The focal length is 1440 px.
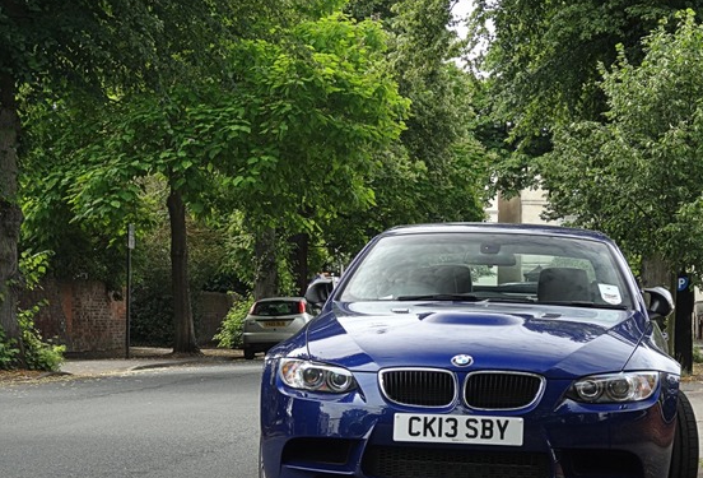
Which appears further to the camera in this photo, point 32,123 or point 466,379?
point 32,123

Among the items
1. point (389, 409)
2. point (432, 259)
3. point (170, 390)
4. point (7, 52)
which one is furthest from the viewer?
point (7, 52)

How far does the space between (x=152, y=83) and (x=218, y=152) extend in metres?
4.47

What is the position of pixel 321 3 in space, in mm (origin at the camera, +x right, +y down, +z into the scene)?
(-729, -5737, 35047)

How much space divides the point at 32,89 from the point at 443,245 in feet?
53.0

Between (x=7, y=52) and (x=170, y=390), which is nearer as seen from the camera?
(x=170, y=390)

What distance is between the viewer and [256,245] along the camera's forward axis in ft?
137

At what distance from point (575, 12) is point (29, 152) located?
11090 millimetres

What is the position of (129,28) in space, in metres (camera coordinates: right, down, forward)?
(-3.35, -3.17, 21.71)

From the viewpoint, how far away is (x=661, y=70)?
21.5 m

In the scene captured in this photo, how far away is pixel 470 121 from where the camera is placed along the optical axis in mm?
46723

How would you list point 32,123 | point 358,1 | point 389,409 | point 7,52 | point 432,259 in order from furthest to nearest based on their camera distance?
point 358,1
point 32,123
point 7,52
point 432,259
point 389,409

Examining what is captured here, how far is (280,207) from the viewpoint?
3184cm

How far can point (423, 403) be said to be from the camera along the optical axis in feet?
21.4

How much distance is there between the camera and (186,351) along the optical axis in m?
34.3

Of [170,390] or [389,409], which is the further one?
[170,390]

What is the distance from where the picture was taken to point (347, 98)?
29.9 m

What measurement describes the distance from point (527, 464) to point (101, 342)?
3211cm

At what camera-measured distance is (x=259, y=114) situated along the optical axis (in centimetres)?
2847

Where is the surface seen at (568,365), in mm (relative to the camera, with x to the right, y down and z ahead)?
(996, 578, 6588)

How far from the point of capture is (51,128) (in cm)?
3094

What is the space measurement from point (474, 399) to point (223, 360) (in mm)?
27104

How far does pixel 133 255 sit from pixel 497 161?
1465 cm
